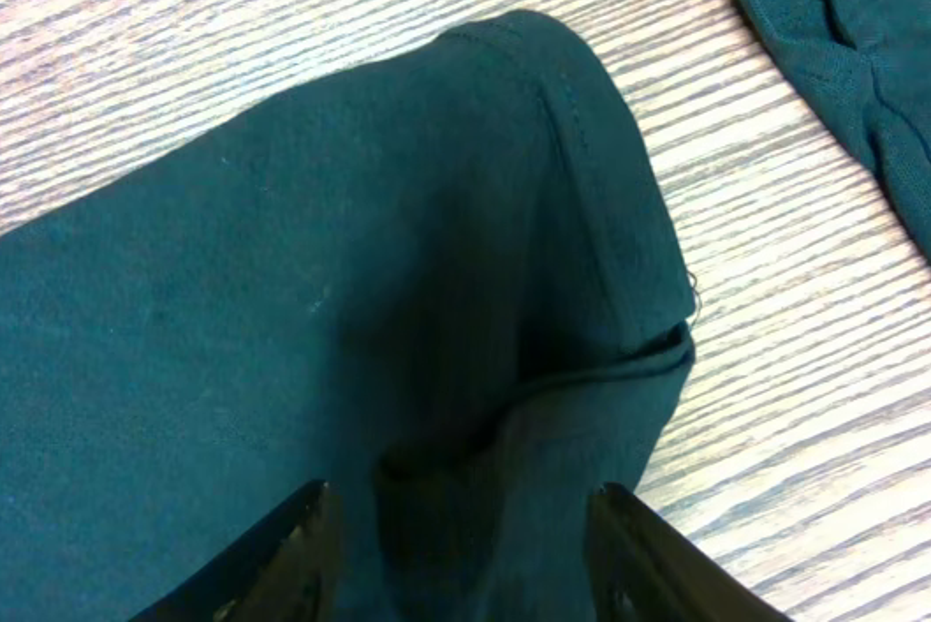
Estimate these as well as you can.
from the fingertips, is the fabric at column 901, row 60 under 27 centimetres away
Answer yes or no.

Yes

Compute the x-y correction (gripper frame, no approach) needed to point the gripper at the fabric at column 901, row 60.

Right by 11.7 centimetres; up by 6.7 centimetres

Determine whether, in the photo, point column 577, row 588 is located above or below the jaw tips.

Below

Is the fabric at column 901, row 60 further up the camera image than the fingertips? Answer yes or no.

Yes

